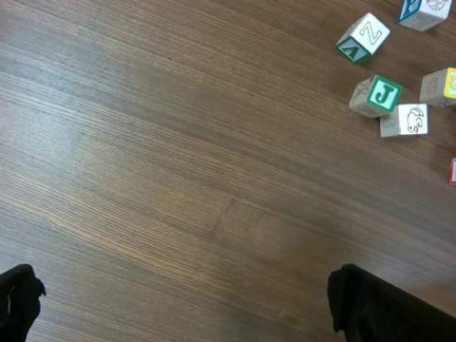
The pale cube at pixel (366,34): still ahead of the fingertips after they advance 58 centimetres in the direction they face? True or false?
False.
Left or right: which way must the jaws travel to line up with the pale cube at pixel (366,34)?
Right.
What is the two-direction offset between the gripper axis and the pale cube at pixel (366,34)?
17.7 centimetres right; 6.1 centimetres up.
